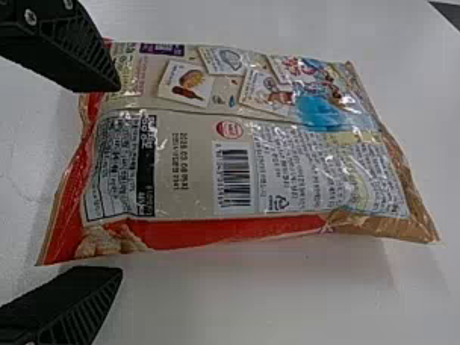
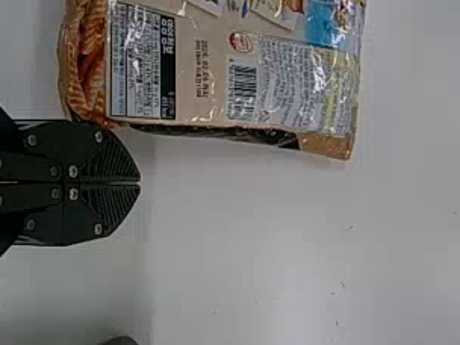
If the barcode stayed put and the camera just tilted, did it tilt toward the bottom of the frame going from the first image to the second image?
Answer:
Yes
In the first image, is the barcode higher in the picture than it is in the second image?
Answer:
No
